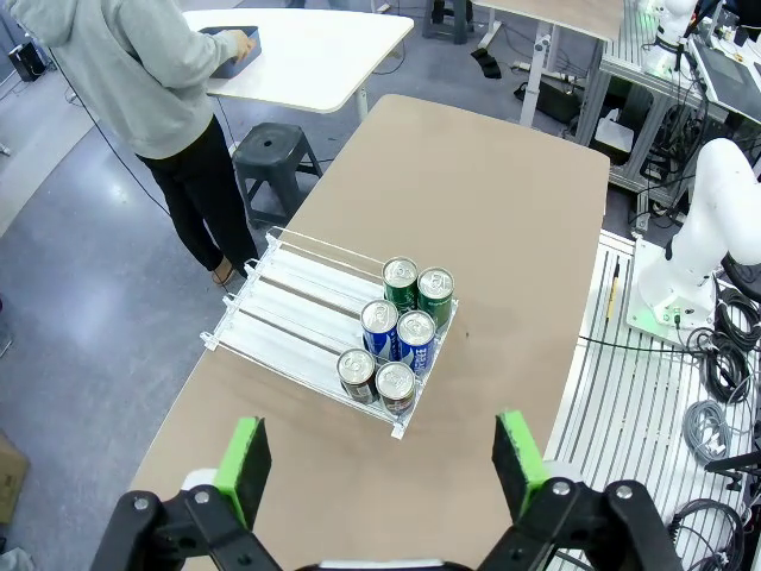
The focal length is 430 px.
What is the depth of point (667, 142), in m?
1.766
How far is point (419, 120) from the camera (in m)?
0.979
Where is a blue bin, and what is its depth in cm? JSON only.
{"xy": [233, 70], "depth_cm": 116.2}
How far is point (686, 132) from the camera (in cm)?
193.3
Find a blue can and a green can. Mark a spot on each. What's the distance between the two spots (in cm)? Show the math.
Blue can: at (378, 318), depth: about 57.7 cm
Green can: at (434, 282), depth: about 59.8 cm
Gap in the image plane: about 9.2 cm
Depth gap = 59.8 - 57.7 = 2.1 cm
Straight-line distance = sqrt(gap in the image plane^2 + depth gap^2) = sqrt(9.2^2 + 2.1^2) = 9.4 cm
